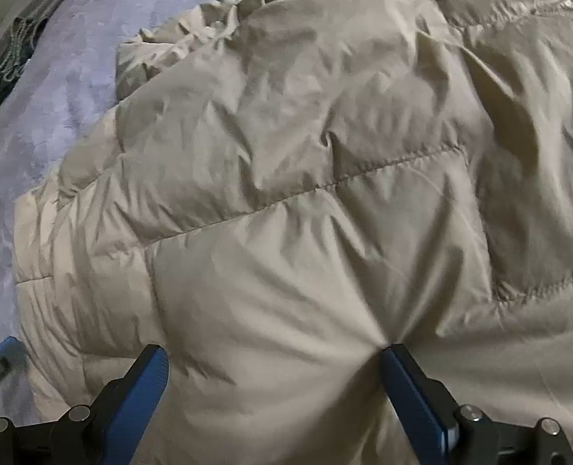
(1) depth from camera for the point at (x=244, y=395)
I need it in inches.
Solution: 4.4 inches
(2) depth from camera for the point at (x=304, y=398)
I need it in inches.
Solution: 4.2 inches
(3) depth from camera for the point at (x=9, y=285)
I need it in inches.
Solution: 11.3 inches
(4) depth from camera for the point at (x=31, y=253)
I need it in inches.
Solution: 8.0 inches
(5) depth from camera for the point at (x=315, y=213)
I need it in inches.
Solution: 4.5 inches
(6) depth from camera for the point at (x=516, y=92)
I need it in inches.
Solution: 3.7 inches
